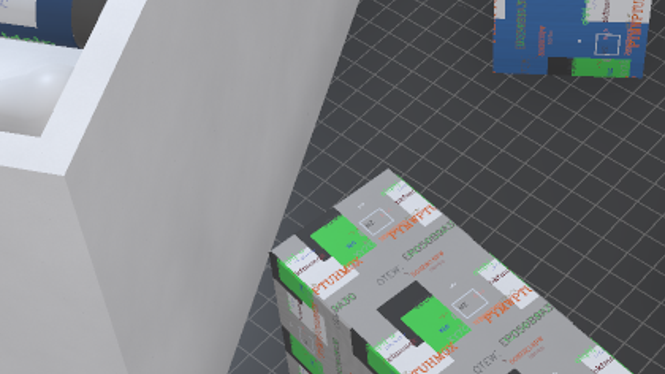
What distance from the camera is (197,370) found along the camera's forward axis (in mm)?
622

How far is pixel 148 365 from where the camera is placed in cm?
56.0

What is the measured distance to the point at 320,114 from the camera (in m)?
0.760

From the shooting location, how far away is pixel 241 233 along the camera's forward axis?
656mm

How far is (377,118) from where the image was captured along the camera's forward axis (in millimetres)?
756

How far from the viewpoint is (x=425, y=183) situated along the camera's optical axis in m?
0.728

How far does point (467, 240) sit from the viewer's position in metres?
0.578

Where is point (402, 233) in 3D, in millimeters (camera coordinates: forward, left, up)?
(582, -26, -18)

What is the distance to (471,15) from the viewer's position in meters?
0.796

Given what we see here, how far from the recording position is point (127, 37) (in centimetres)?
49.1
